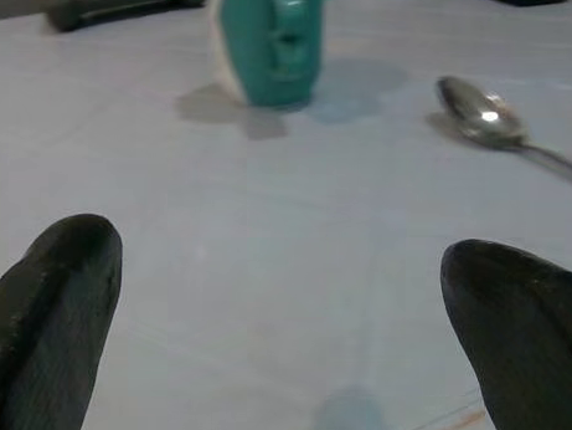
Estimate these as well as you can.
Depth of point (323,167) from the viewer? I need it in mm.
approximately 286 mm
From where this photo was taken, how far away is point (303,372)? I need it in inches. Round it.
approximately 7 in
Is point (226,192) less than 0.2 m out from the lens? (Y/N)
N
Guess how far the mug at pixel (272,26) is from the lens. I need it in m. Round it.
approximately 0.30 m
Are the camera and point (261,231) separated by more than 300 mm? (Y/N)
N
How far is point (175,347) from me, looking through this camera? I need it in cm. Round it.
approximately 18 cm
